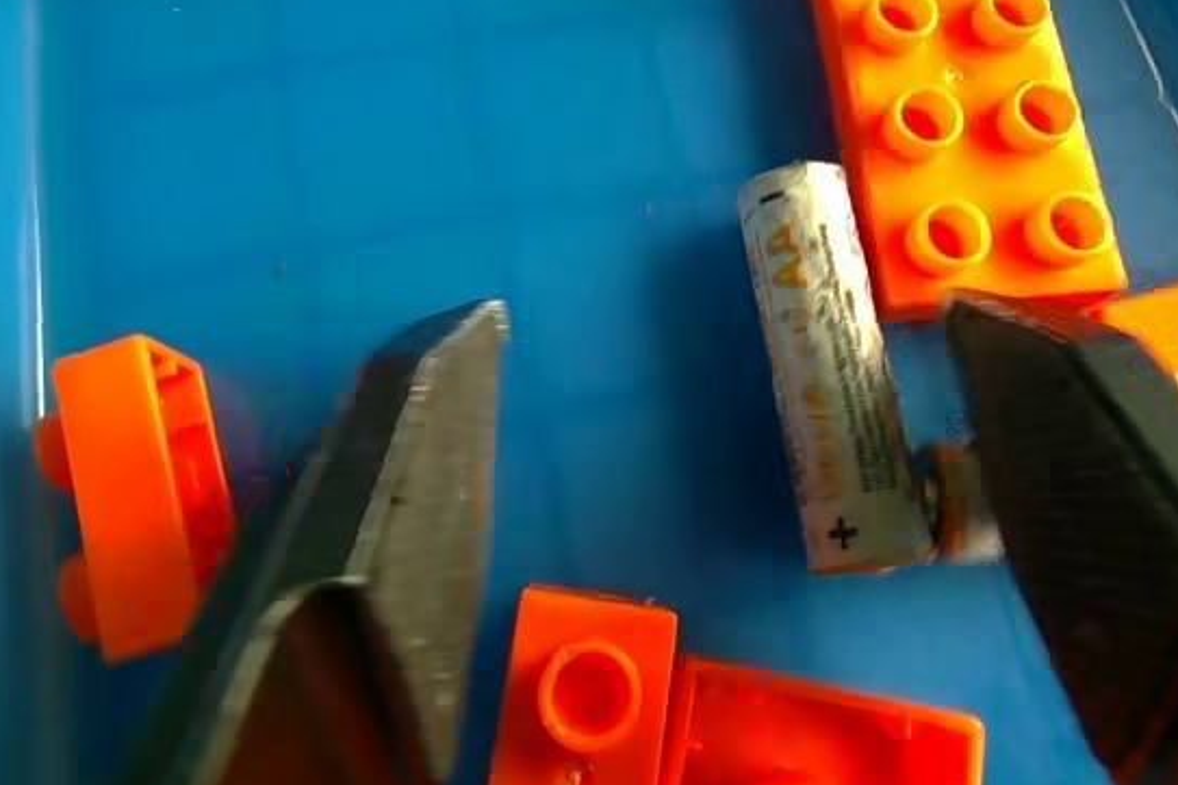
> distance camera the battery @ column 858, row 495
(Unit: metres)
0.094 m
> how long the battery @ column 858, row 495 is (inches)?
1.8 in
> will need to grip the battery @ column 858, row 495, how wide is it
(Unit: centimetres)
1.3 cm
